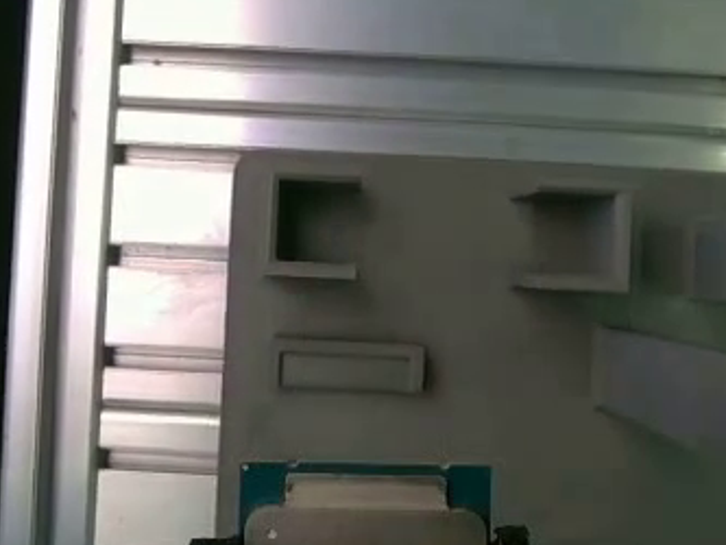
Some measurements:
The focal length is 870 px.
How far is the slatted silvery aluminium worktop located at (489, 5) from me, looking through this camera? 34.3 centimetres
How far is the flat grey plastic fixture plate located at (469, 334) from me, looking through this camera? 33.9 centimetres
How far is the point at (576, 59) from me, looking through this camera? 34.6 centimetres
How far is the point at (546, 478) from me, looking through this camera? 34.2 centimetres
